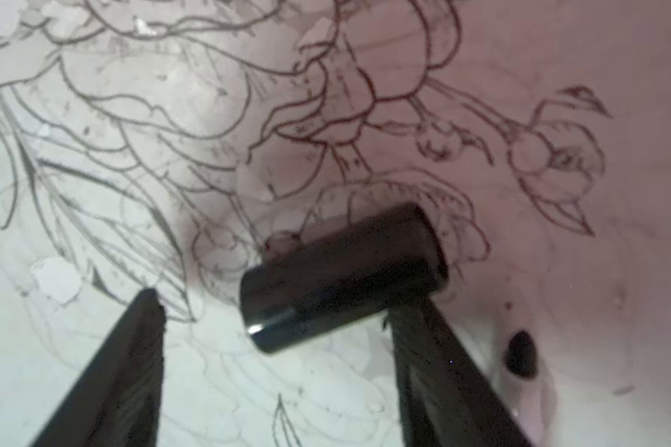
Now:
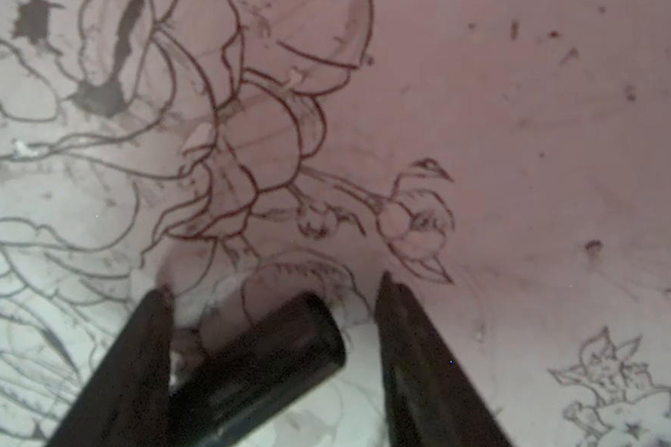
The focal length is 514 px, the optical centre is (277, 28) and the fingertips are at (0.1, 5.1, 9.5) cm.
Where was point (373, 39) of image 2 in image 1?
out of view
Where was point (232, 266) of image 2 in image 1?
[340, 176]
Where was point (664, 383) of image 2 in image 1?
out of view
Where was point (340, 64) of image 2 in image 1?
out of view
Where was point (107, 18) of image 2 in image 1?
out of view
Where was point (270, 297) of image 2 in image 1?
[378, 210]
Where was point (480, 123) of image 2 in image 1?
[656, 51]
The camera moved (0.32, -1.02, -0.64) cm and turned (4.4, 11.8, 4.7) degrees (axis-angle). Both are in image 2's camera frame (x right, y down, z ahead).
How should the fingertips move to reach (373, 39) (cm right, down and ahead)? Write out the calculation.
Same point in image 1: out of view, so can't triangulate
Depth by eye ≈ 8.5 cm
Right of the camera = (x - centre x) × depth / focal length = (373 - 277) × 8.5 / 514 = 1.6 cm
Down from the camera = (y - centre y) × depth / focal length = (39 - 28) × 8.5 / 514 = 0.2 cm
From the fingertips = (right, down, depth) - fingertips = (1.6, 0.2, 8.5) - (0.1, 5.1, 9.5) = (1.5, -4.9, -1.0) cm
Between the fingers? no
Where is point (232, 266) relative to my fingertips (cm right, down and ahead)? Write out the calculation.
Same point in image 1: (340, 176)
Lens distortion: small, but non-square pixels can throw off triangulation
Depth by eye ≈ 9.5 cm
Right of the camera ≈ -0.8 cm
Down from the camera ≈ 4.1 cm
From the fingertips = (right, down, depth) - fingertips = (-0.8, 4.1, 9.5) - (0.1, 5.1, 9.5) = (-0.9, -1.0, 0.0) cm
Between the fingers? yes
